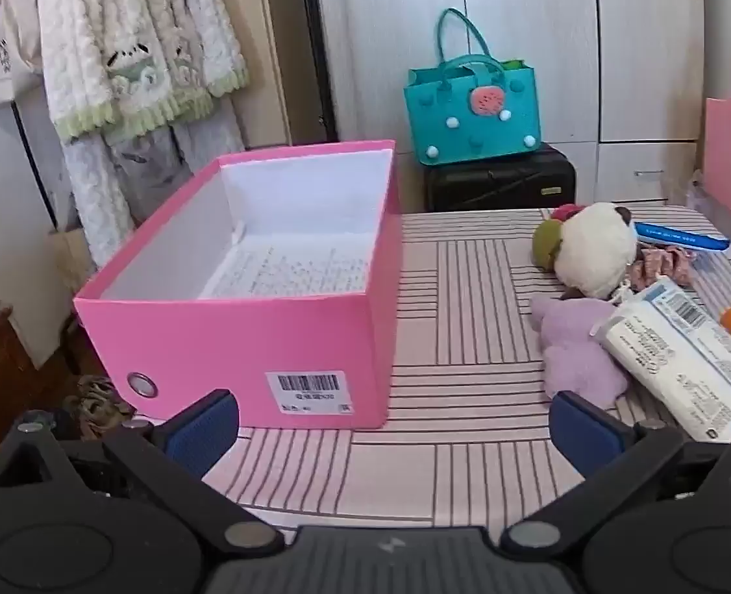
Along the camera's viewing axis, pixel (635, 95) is 1.079 m out.
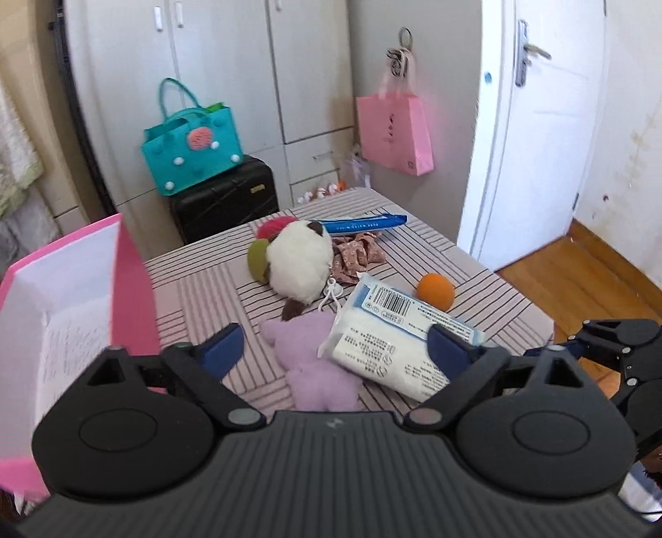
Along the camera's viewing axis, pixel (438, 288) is 0.299 m out.
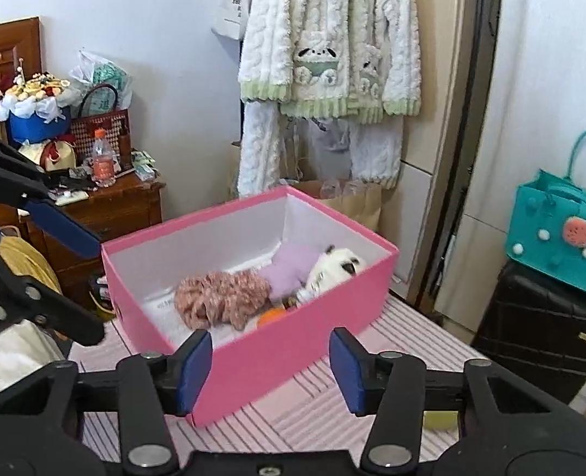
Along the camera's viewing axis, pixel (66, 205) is 1.017 m out.
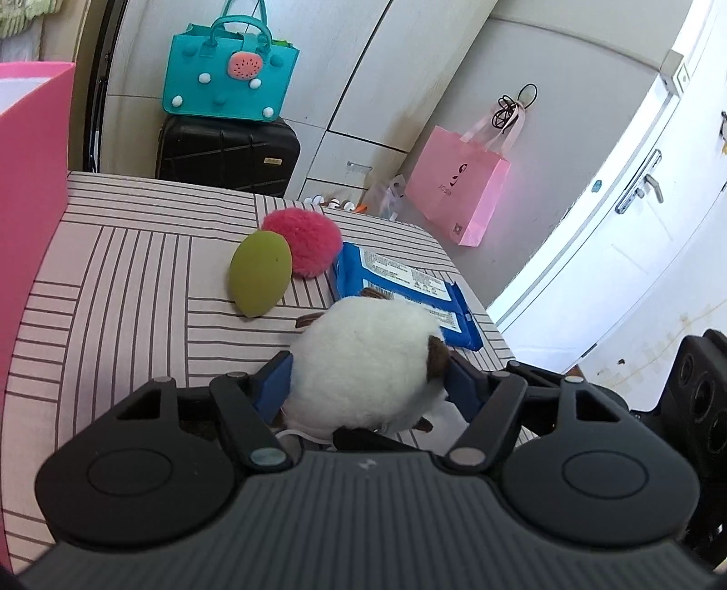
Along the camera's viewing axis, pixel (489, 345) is 0.295 m out.
